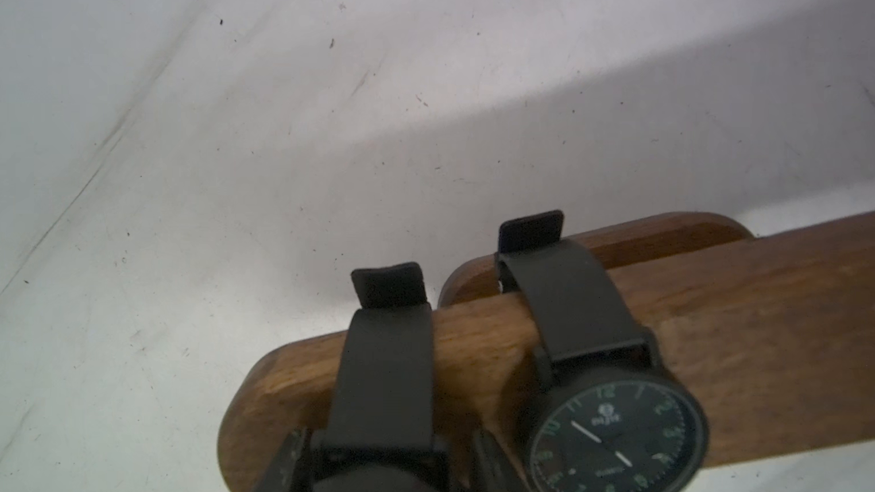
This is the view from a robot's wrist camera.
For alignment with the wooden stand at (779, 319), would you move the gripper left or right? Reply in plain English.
I'd say right.

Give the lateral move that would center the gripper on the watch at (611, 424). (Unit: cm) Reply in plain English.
Close to 4.6 cm to the right.

